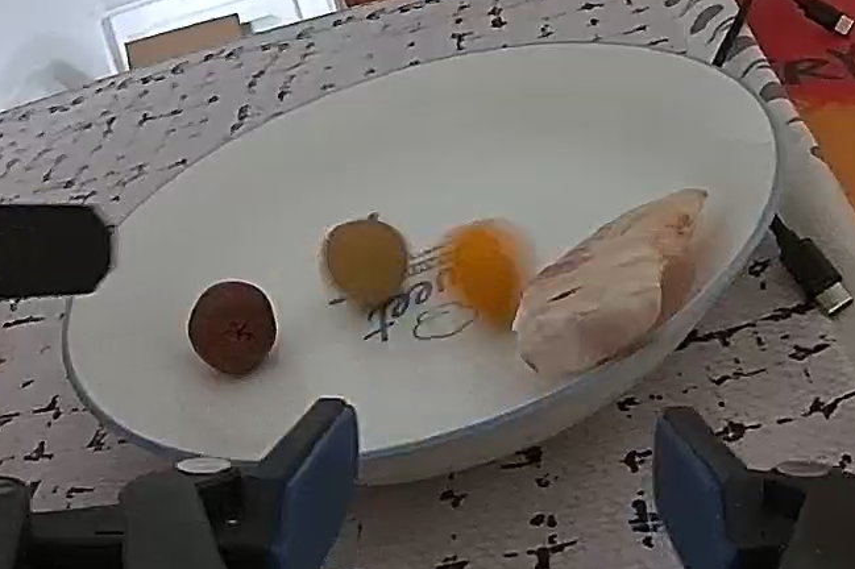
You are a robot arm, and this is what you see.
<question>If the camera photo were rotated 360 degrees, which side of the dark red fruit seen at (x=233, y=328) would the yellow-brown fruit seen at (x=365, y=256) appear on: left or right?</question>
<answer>right</answer>
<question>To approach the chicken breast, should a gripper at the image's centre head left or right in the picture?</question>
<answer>right</answer>
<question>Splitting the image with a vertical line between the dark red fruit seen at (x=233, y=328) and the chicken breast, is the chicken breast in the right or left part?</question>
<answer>right</answer>
